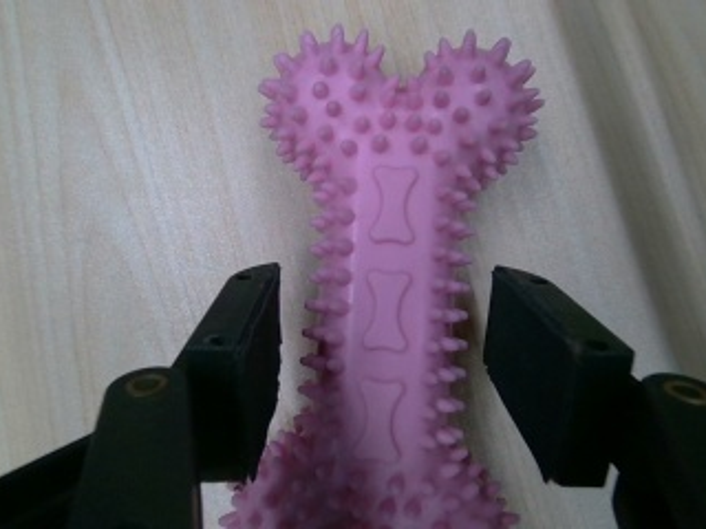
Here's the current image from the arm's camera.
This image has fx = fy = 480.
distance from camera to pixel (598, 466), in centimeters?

7.2

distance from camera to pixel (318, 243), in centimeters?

8.1

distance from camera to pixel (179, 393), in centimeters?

6.2

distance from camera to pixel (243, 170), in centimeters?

12.4

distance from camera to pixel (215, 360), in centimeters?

6.7

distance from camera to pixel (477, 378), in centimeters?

11.0

